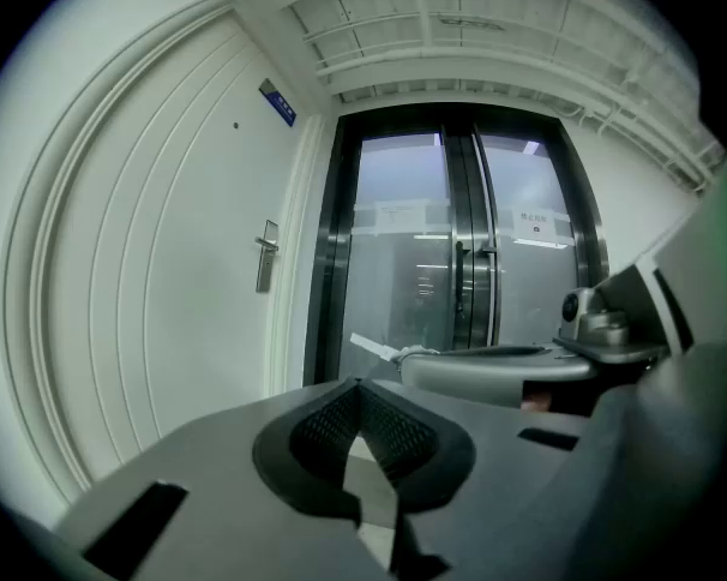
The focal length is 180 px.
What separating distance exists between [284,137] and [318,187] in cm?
37.6

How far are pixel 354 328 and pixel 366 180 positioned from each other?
3.499ft

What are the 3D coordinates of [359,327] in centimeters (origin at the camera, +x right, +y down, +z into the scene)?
(-2.6, 23.3, 113.4)

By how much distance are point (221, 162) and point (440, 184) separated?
121.3 centimetres

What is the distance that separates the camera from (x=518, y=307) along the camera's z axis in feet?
2.703

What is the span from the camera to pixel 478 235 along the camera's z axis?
3.104ft

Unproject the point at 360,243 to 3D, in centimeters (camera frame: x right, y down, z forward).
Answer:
(-1.9, -31.8, 118.4)

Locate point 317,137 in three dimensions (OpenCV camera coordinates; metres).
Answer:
(-0.297, -1.007, 0.954)

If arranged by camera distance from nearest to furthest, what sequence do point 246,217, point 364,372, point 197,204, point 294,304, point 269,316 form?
point 197,204 → point 246,217 → point 269,316 → point 294,304 → point 364,372

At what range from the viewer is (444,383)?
0.267ft

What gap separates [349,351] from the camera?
3.736ft

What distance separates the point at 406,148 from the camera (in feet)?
3.800

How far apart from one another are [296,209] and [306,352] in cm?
84.2

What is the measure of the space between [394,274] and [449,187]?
0.671m

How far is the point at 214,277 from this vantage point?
0.532 metres

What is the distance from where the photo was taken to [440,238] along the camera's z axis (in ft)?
3.377

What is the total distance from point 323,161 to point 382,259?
81.3cm

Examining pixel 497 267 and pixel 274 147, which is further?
pixel 497 267

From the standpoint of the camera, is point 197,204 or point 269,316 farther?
point 269,316

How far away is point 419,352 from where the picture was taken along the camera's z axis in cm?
11.2

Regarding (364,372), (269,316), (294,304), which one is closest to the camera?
(269,316)

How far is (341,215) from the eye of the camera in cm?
123.8

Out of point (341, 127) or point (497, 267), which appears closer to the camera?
point (497, 267)
